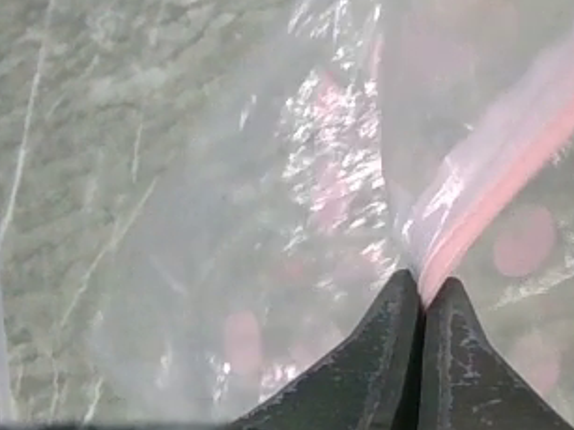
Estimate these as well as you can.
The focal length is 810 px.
In this image, the depth of the spot at <79, 81> is roughly 47 centimetres.
In this image, the depth of the spot at <531, 240> is roughly 34 centimetres.
In this image, the depth of the spot at <300, 223> is roughly 39 centimetres.
